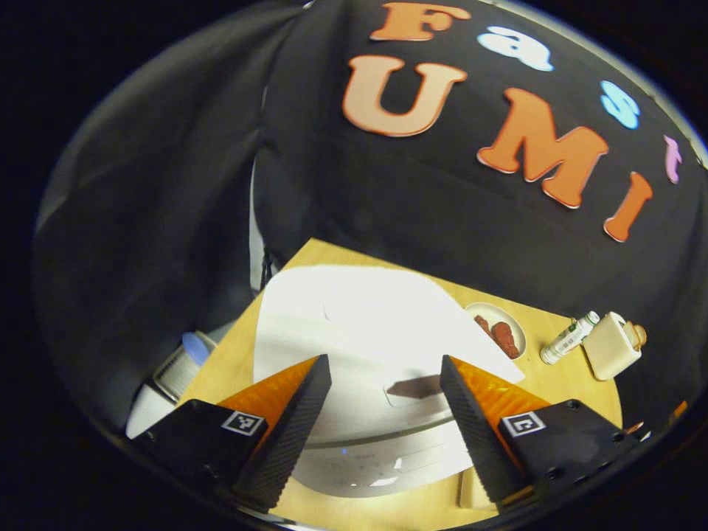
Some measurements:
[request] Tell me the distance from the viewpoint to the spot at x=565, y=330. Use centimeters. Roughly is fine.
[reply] The spot at x=565, y=330 sits about 40 cm away.
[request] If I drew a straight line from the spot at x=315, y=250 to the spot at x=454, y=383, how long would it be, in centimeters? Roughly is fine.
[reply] I get 53 cm.
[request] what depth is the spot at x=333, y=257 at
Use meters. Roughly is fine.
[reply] The depth is 0.58 m.
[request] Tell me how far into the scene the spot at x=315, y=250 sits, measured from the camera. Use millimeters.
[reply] The depth is 601 mm.
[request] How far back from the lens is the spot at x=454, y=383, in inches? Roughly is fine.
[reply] 5 in from the camera.
